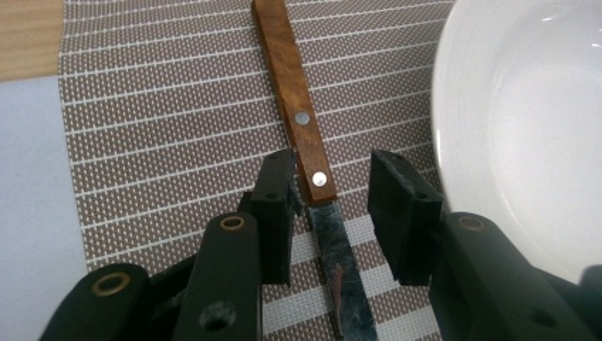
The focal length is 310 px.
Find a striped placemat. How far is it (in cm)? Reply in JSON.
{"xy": [173, 128], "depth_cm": 13.4}
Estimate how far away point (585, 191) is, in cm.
15.6
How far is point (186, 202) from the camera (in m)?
0.128
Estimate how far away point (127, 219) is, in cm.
12.3
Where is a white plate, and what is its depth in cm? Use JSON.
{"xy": [517, 83], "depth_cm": 15.7}
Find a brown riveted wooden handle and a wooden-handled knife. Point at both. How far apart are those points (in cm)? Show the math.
Brown riveted wooden handle: at (281, 51), depth ≈ 14.1 cm
Wooden-handled knife: at (354, 327), depth ≈ 12.5 cm
Offset in the image plane ≈ 12.2 cm
Depth offset = 14.1 − 12.5 = 1.6 cm
Distance = √(offset in the image plane² + depth offset²) = √(12.2² + 1.6²) = 12.3 cm
